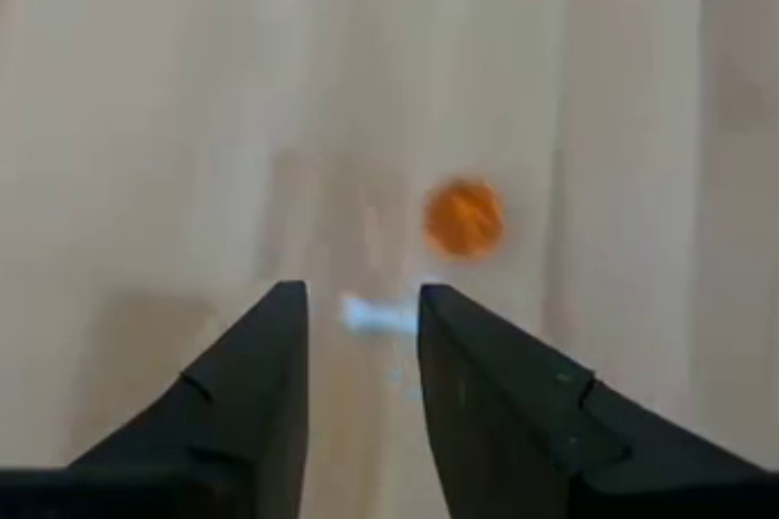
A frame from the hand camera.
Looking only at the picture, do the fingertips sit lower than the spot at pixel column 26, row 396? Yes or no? No
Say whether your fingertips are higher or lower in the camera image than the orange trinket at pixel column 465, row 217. Lower
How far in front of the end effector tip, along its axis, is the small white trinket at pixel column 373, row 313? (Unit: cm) Approx. 9.7 centimetres
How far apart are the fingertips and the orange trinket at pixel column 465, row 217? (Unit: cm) Approx. 11.9 centimetres
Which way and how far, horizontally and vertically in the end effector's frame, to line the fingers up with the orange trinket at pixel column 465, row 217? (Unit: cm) 3.9 centimetres right, 2.9 centimetres down
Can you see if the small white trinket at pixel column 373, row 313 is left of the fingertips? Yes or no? No
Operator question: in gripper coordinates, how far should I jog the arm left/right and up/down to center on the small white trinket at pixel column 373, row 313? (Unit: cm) 1.1 centimetres right, 5.4 centimetres down
